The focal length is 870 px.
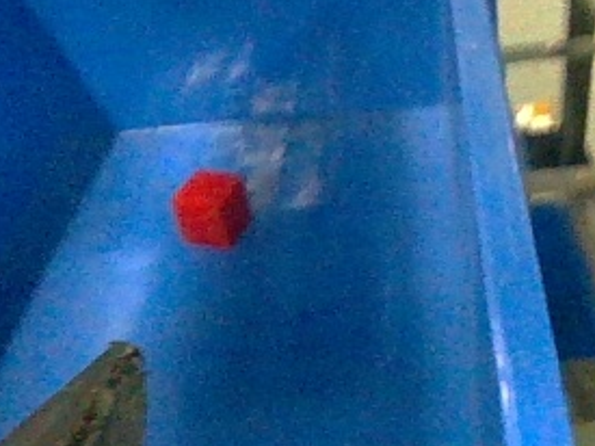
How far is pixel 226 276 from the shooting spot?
0.557m

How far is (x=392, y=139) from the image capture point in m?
0.648

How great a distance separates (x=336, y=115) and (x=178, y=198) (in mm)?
172

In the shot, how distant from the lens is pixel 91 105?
2.314 feet

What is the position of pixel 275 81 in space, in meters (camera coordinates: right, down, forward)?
(-0.016, -0.111, 0.675)

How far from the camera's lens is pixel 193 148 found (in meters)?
0.677

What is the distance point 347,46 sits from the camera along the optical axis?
0.651 meters

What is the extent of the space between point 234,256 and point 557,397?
36.4cm

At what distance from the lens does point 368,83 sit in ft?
2.187

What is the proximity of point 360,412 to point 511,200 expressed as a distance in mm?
200

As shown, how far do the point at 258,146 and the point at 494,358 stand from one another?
1.463 feet

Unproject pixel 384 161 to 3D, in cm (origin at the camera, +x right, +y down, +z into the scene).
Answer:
(6.4, -4.5, 62.8)

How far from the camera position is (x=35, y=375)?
51.6 centimetres

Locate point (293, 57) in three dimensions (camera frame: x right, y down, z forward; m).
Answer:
(-0.002, -0.127, 0.662)

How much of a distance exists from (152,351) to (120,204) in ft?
0.508

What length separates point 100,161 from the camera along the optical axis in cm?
68.5

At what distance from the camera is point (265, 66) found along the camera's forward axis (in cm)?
66.8
